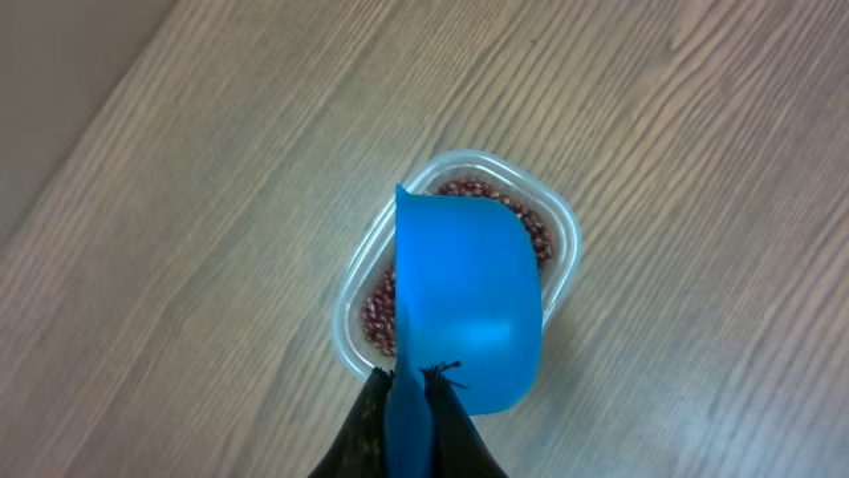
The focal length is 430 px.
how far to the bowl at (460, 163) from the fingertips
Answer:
19.4 cm.
